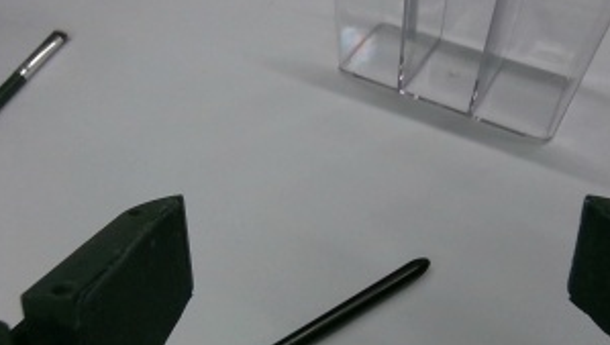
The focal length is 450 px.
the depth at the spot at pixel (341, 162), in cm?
22.2 centimetres.
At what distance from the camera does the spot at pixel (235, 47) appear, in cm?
29.2 centimetres.
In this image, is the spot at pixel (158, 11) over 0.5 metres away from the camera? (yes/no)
No.
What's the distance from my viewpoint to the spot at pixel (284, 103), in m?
0.254 metres.
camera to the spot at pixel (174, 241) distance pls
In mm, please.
88 millimetres.
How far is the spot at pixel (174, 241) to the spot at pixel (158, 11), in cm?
28.5 centimetres.
